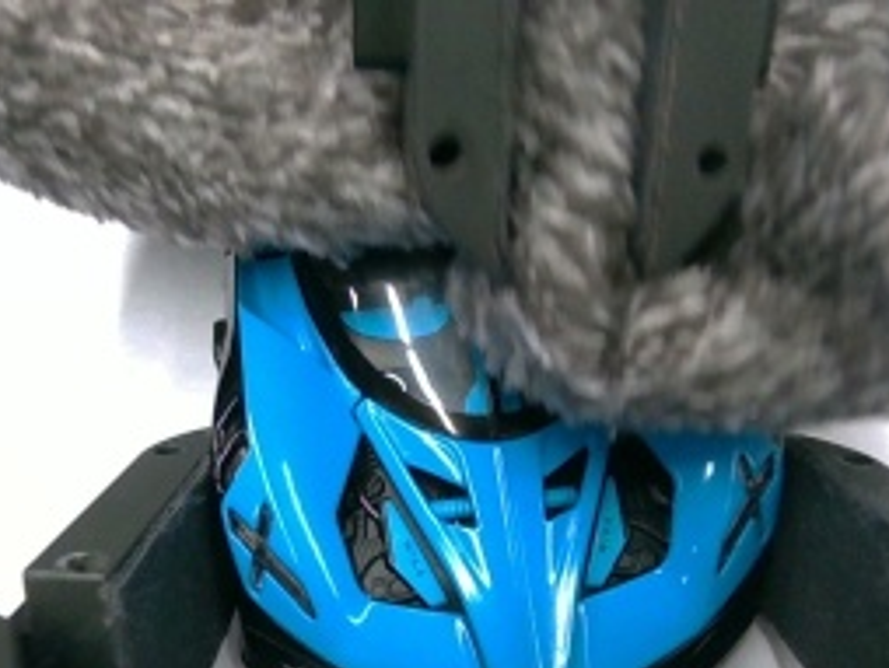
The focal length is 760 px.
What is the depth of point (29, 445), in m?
0.117
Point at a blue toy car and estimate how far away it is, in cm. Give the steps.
Pixel: (498, 554)
Edges: (215, 441), (746, 581)
Apparent span = sqrt((746 - 215)**2 + (581 - 441)**2) = 549 px
Physical span ~ 5.9 cm
Depth = focal length * physical span / apparent span = 760 * 5.9 / 549 = 8.2 cm
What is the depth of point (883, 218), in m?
0.067
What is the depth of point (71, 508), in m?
0.112
